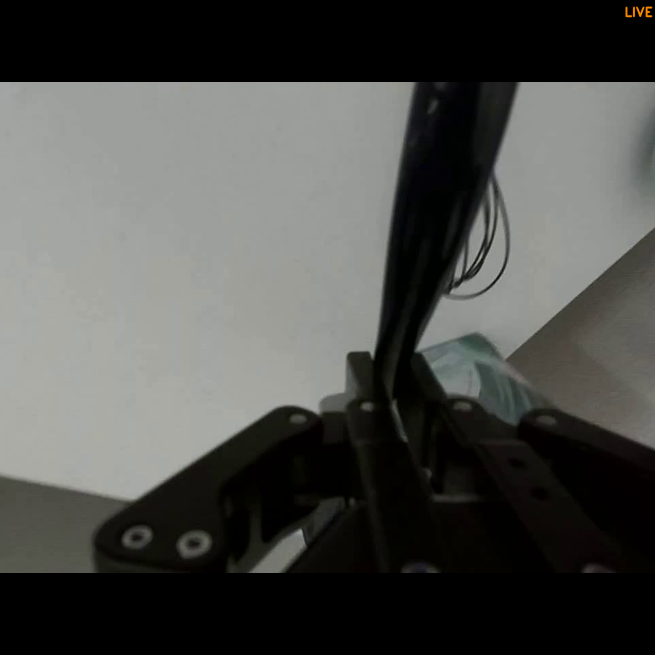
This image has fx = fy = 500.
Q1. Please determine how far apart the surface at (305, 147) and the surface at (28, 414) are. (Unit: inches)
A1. Estimated: 9.8 inches.

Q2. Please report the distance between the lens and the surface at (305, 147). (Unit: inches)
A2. The depth is 11.4 inches.

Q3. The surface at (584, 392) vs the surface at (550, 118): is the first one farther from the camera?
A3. Yep

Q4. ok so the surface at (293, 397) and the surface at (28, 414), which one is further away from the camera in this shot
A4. It would be the surface at (293, 397).

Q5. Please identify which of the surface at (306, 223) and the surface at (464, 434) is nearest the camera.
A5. The surface at (464, 434), I think.

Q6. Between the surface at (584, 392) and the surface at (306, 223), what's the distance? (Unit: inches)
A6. It's about 19.2 inches.

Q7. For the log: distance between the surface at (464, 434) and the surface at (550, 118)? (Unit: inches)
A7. Roughly 12.2 inches in a straight line.

